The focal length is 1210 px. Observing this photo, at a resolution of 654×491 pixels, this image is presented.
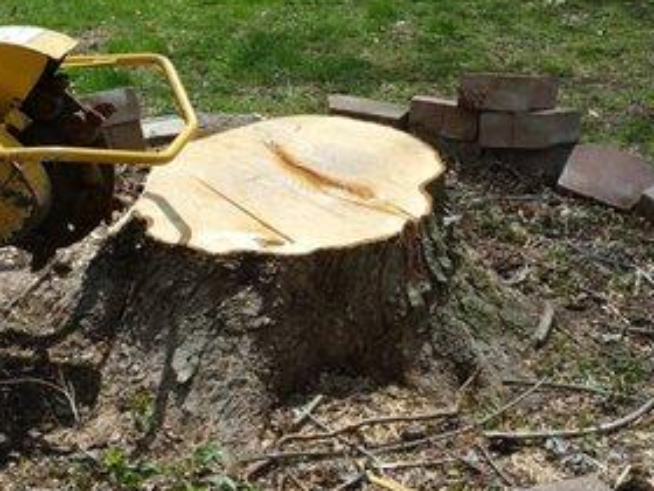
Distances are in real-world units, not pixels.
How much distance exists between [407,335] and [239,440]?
0.72 meters

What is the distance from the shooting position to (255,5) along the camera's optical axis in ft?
28.3

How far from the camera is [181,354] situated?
12.1 feet

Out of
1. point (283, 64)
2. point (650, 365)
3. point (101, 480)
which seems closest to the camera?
point (101, 480)

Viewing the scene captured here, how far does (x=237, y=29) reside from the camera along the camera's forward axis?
800 centimetres

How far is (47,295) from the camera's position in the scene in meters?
4.22

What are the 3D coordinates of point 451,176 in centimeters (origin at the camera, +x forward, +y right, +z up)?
(523, 53, 30)

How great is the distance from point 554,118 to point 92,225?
7.04ft

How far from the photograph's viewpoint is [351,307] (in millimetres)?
3766

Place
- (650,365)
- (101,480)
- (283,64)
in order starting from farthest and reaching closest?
(283,64) → (650,365) → (101,480)

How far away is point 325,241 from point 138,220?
612 millimetres

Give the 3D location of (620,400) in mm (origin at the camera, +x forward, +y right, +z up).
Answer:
(3860, 921, -489)

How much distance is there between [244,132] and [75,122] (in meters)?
0.72

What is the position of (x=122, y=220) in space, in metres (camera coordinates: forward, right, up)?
(3.87, -0.66, 0.08)

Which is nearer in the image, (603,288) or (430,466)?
(430,466)

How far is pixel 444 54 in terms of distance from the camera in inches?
295

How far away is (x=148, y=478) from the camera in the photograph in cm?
336

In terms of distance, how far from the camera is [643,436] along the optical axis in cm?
369

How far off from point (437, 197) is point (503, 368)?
2.16 ft

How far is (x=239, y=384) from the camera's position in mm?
3618

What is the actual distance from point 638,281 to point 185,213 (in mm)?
1779

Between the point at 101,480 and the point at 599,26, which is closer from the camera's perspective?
the point at 101,480

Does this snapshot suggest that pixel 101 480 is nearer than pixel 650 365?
Yes
